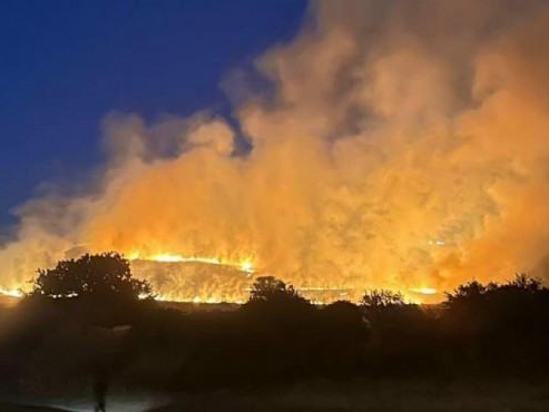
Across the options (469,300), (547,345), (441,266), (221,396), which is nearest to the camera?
(221,396)

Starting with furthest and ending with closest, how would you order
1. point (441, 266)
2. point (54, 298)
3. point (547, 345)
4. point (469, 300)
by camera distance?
point (441, 266)
point (54, 298)
point (469, 300)
point (547, 345)

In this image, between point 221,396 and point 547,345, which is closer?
point 221,396

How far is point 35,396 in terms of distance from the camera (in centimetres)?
3249

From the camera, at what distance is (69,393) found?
110ft

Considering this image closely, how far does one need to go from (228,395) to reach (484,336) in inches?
502

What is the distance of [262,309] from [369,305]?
5657 mm

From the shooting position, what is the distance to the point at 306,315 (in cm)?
3876

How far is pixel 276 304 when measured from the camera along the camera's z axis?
41.0m

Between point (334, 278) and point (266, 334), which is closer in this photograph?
point (266, 334)

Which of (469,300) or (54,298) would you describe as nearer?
(469,300)

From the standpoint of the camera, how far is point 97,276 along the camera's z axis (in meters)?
51.2

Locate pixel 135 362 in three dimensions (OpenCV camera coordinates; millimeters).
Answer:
(-6398, 7193, 36514)

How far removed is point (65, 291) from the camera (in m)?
50.5

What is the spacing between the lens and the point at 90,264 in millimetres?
52533

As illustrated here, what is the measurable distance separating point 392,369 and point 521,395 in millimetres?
6158

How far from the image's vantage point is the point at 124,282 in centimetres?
5074

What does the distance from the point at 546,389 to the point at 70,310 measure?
1058 inches

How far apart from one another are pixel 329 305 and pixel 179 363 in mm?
9867

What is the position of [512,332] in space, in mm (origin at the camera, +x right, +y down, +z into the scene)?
(10662, 5657, 35677)

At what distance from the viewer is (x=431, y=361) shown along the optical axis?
1317 inches

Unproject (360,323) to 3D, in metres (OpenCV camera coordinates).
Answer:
(4.15, 5.69, 38.56)

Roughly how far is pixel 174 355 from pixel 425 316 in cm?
1262
